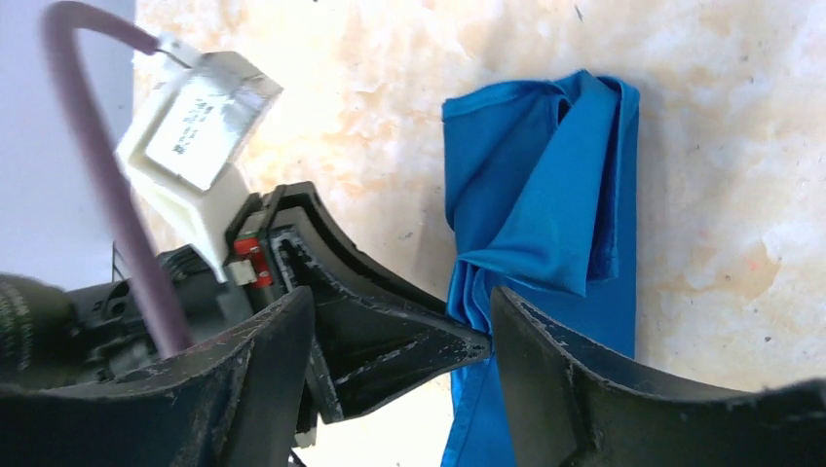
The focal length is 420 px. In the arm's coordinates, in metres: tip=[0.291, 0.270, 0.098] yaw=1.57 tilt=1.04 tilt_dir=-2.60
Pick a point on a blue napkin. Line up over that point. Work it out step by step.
Blue napkin: at (538, 208)
Going straight down, the gripper lands at: (477, 279)
Error right in the image: about 0.031 m
Error up in the image: about 0.031 m
Image right, in the arm's axes = (cos(yaw), sin(yaw)) = (cos(1.57), sin(1.57)) = (0.001, 1.000)
Image up, in the arm's axes = (-sin(yaw), cos(yaw)) = (-1.000, 0.001)
Move = error right * image right + error up * image up = 0.031 * (0.001, 1.000) + 0.031 * (-1.000, 0.001) = (-0.031, 0.031) m
Target = tip + move = (0.291, 0.270) + (-0.031, 0.031) = (0.260, 0.301) m
Distance to move = sqrt((-0.031)^2 + 0.031^2) = 0.044 m
Lined up before moving (within 0.02 m)? 0.044 >= 0.02, so no
